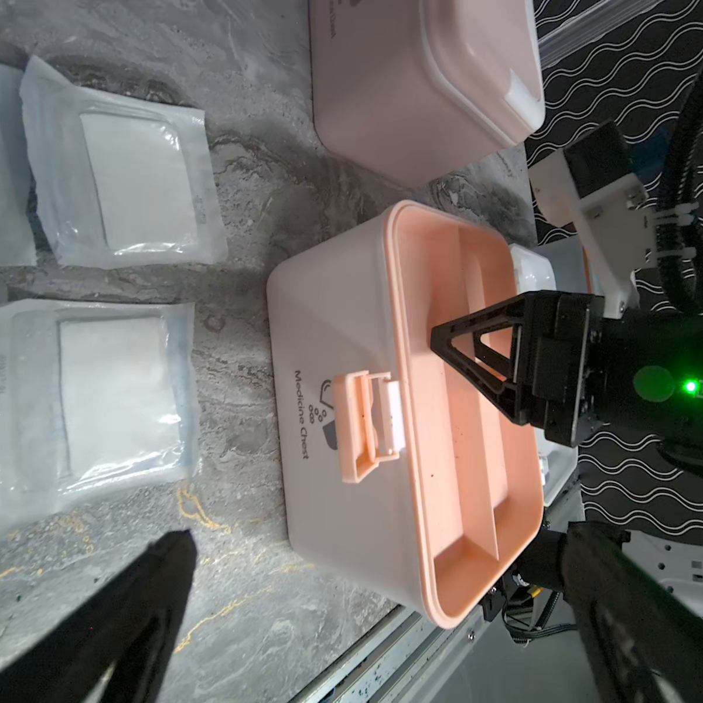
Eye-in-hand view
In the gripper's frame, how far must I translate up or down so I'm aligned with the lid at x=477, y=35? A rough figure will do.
It's 0.14m up.
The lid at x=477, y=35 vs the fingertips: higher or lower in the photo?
The lid at x=477, y=35 is higher in the photo.
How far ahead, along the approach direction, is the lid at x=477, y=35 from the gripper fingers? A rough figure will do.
It's 0.26m.
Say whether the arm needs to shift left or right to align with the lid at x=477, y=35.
Right, as far as I can tell.
